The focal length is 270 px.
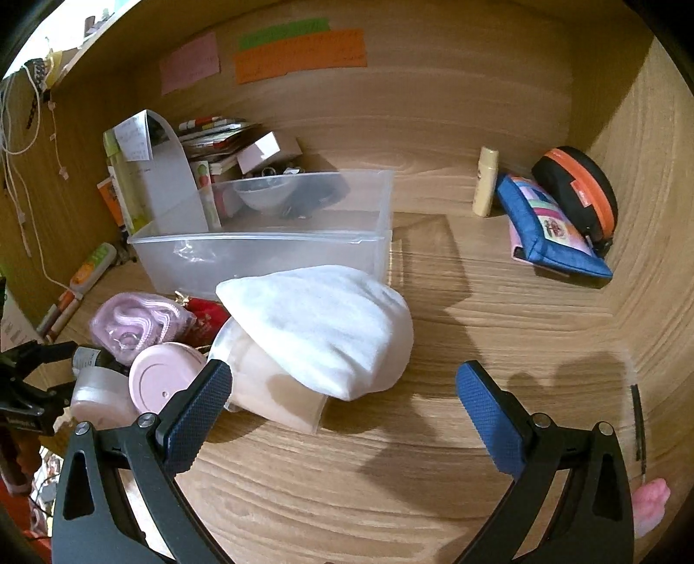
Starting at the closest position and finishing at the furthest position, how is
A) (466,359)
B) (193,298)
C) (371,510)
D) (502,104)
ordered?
(371,510)
(466,359)
(193,298)
(502,104)

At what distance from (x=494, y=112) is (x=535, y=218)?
7.37 inches

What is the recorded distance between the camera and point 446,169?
0.360m

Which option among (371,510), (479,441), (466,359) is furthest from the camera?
(466,359)

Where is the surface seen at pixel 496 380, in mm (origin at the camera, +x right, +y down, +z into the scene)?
(114, 68, 167)

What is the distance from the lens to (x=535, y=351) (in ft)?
0.583

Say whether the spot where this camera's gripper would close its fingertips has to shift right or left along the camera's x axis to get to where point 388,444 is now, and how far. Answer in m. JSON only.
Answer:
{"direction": "right", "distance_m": 0.027}

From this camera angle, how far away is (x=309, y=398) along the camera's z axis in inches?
5.16

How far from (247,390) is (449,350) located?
148 mm

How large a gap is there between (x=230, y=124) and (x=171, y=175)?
4.58 inches

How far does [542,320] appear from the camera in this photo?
20.0cm

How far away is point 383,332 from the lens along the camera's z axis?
5.23 inches

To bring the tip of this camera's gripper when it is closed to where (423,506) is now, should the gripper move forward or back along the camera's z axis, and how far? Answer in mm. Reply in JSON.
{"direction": "back", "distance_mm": 19}

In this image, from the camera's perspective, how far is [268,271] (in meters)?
0.208

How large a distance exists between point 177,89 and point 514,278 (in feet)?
2.031

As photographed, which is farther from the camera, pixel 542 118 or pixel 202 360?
pixel 542 118

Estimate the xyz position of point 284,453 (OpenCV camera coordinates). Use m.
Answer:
(-0.037, 0.105, 0.143)

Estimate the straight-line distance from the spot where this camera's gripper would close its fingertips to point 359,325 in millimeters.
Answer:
20

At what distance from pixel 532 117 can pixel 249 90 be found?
44.2cm

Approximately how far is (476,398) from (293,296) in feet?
0.338

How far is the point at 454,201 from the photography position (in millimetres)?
386

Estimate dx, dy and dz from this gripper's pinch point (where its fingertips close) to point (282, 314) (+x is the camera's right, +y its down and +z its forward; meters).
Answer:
(-0.032, -0.023, 0.007)

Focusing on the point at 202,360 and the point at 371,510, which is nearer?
the point at 371,510

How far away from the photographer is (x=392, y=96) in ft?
1.001

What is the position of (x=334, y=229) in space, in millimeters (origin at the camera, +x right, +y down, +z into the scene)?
(-12, -79, 353)

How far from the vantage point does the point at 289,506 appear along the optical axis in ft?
0.382

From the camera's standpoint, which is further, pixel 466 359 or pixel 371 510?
pixel 466 359
